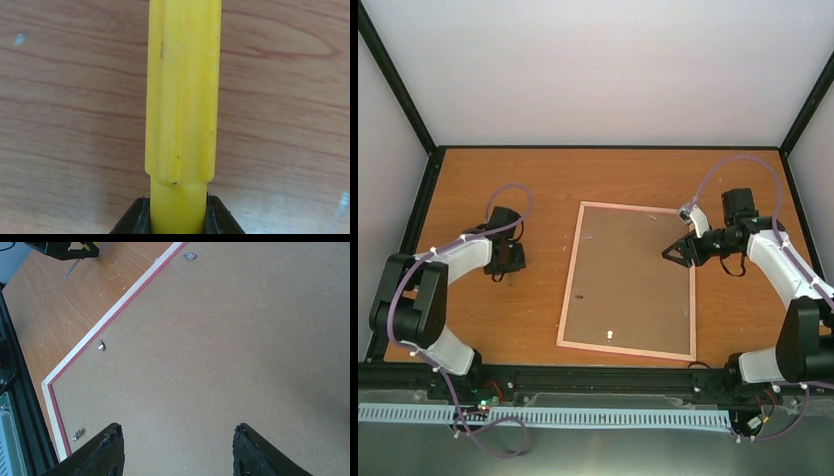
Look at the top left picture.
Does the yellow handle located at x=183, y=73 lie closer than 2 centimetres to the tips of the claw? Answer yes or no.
No
